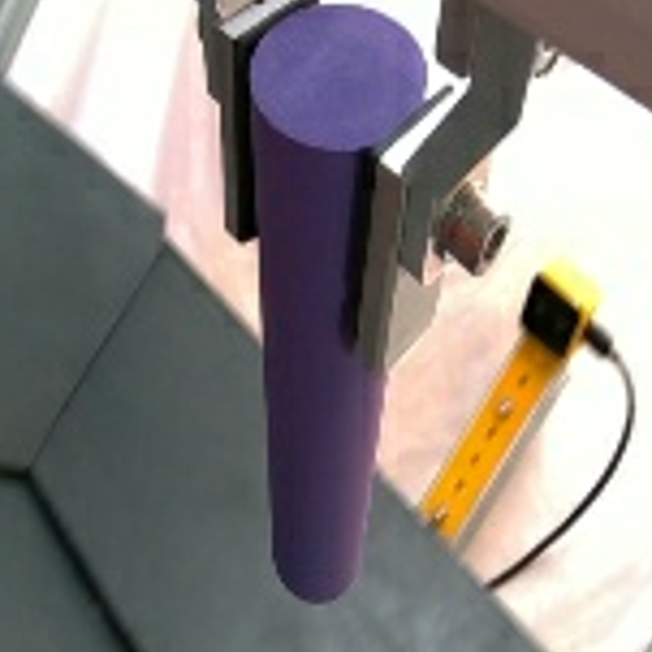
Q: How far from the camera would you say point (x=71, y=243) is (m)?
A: 0.513 metres
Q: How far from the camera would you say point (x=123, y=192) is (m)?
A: 0.578 metres
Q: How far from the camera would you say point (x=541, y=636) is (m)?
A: 0.525 metres
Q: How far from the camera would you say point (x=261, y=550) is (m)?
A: 0.444 metres
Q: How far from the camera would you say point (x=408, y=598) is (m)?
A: 0.440 metres
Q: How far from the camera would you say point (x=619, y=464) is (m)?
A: 0.500 metres
